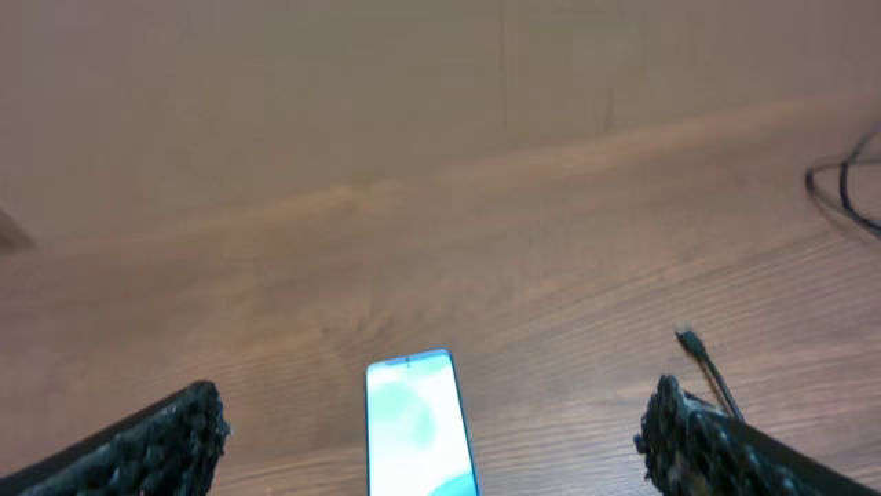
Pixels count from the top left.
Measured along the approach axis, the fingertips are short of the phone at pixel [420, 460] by 14.5 centimeters.
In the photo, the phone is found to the left of the gripper.
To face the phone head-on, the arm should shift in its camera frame down.
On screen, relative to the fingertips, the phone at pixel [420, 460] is lower.
